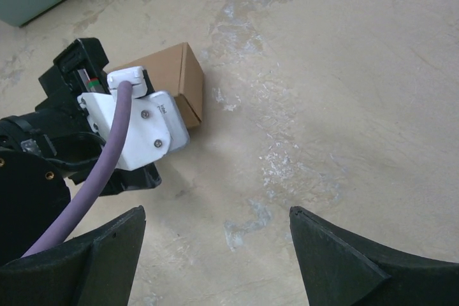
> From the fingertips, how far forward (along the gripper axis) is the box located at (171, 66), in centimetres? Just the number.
22.7
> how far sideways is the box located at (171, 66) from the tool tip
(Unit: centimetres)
left by 5.3
